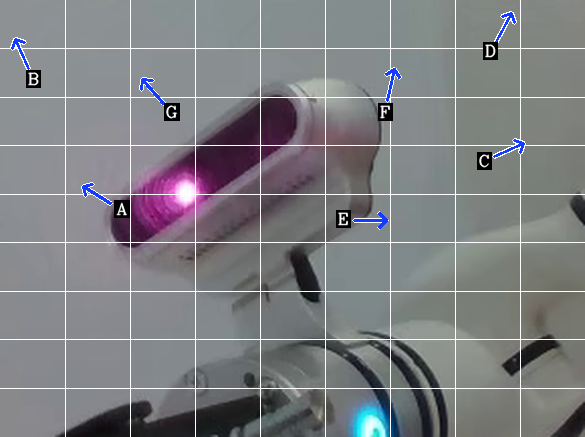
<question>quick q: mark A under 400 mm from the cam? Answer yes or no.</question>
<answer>no</answer>
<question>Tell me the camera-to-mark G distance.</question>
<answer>842 mm</answer>
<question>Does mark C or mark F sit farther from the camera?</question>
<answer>mark C</answer>
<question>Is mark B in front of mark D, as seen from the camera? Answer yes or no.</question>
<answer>yes</answer>
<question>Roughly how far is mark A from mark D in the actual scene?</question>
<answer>1114 mm</answer>
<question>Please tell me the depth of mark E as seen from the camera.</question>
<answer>806 mm</answer>
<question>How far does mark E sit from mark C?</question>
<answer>1053 mm</answer>
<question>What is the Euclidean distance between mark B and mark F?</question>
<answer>271 mm</answer>
